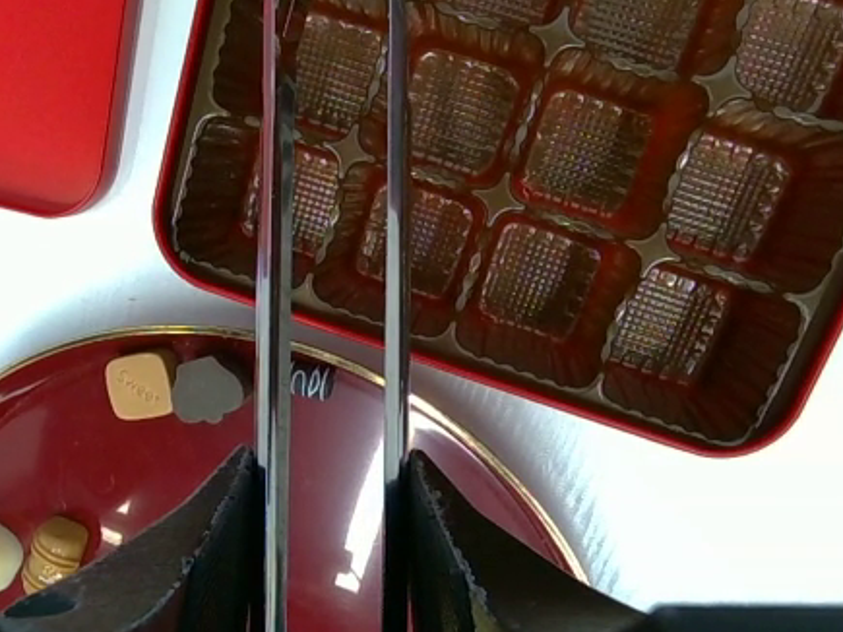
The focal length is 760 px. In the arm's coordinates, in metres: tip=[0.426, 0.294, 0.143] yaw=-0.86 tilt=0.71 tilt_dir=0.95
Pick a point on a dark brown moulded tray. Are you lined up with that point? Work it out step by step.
Dark brown moulded tray: pixel (679, 109)
Spot straight below the gripper: (404, 357)
Error right in the picture ~ 0.083 m
Error up in the picture ~ 0.081 m
Picture right, in the arm's axes = (cos(yaw), sin(yaw)) = (cos(-0.86), sin(-0.86)) = (0.652, -0.758)
Picture up, in the arm's axes = (-sin(yaw), cos(yaw)) = (0.758, 0.652)
Move = error right * picture right + error up * picture up = 0.083 * (0.652, -0.758) + 0.081 * (0.758, 0.652) = (0.116, -0.010) m
Goal = tip + move = (0.426, 0.294) + (0.116, -0.010) = (0.542, 0.284) m
Distance to move = sqrt(0.116**2 + (-0.010)**2) = 0.116 m
Lined up (within 0.02 m)? 0.116 >= 0.02, so no
